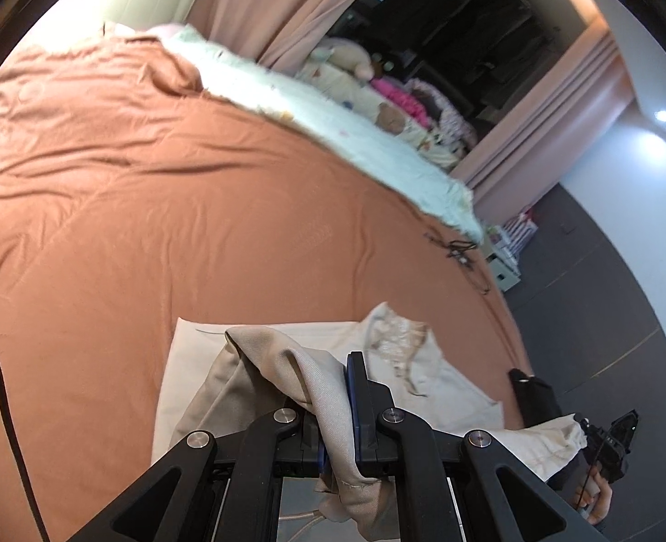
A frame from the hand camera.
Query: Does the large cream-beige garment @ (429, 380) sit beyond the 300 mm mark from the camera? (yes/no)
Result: yes
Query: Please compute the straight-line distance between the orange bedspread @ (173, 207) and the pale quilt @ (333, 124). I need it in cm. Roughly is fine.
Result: approximately 74 cm
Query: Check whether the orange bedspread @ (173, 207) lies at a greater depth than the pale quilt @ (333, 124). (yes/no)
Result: no
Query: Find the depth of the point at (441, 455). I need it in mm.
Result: approximately 61 mm
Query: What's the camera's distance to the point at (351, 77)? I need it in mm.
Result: approximately 1237 mm
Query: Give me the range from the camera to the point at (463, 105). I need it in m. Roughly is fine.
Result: approximately 1.84 m
